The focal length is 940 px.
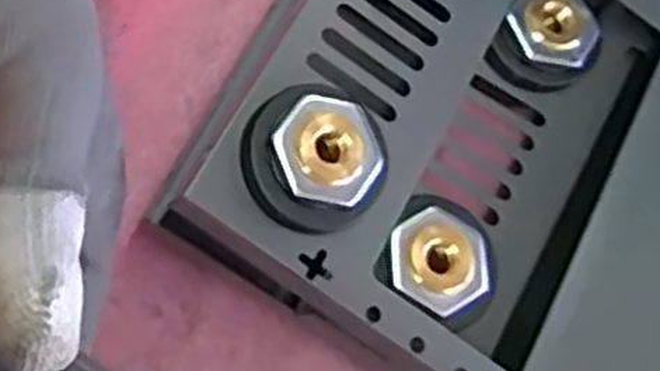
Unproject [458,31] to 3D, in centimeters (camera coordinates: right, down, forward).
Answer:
(3.6, -4.5, 28.2)

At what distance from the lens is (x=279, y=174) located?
24.1 centimetres

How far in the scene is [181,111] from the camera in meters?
0.299

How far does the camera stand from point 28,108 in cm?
17.4

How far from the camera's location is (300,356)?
0.291 m

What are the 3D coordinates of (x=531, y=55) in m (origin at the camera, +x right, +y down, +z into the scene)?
(0.059, -0.040, 0.299)

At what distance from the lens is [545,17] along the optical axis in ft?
0.985

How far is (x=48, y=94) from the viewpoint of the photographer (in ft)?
0.581

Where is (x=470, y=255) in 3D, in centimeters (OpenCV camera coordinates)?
(3.7, 1.8, 27.3)

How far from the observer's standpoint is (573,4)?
30.6cm

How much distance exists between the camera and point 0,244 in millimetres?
163

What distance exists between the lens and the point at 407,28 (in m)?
0.275
